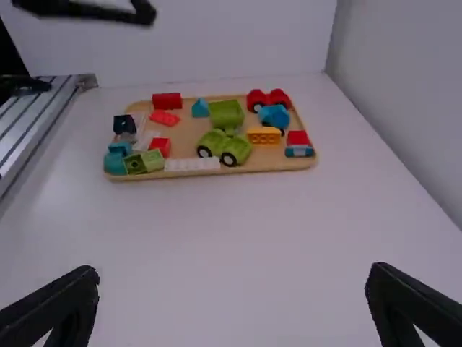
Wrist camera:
Input: The long white brick - right of the hand or not? True or false?
Output: False
Input: How far apart are the fingertips and the green car (cm)?
Output: Approximately 40.6 cm
Input: I need to line up with the red block. How far sideways (cm)?
Output: 11.7 cm to the right
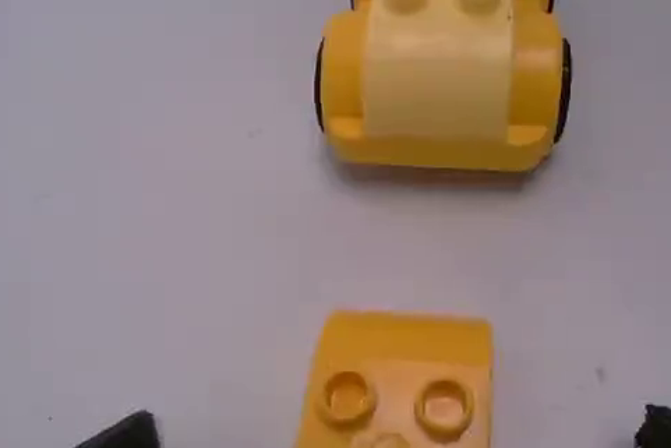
Input: How far apart are the fingertips and the yellow car at pixel (442, 70) (cm)?
Output: Approximately 7.5 cm
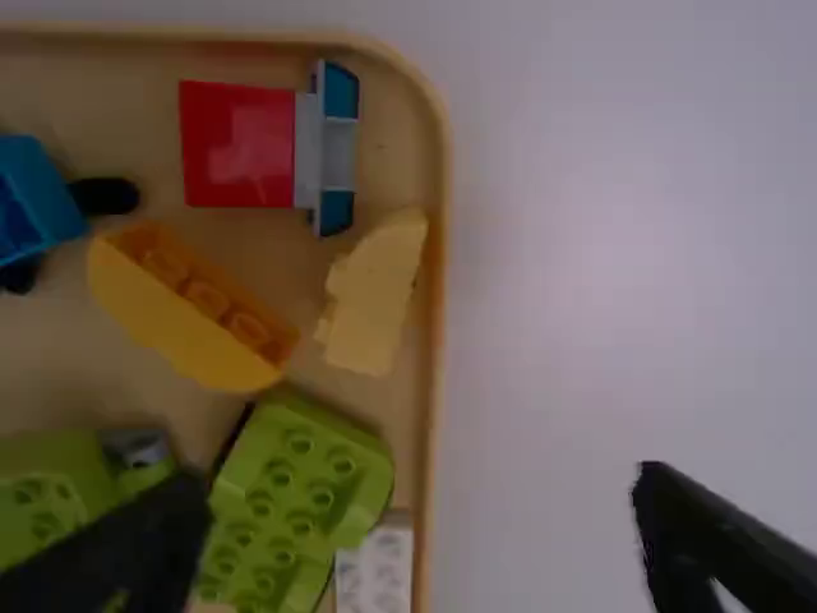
Input: How far apart are the fingertips and the red block at pixel (239, 144) (cm)?
Output: Approximately 9.6 cm
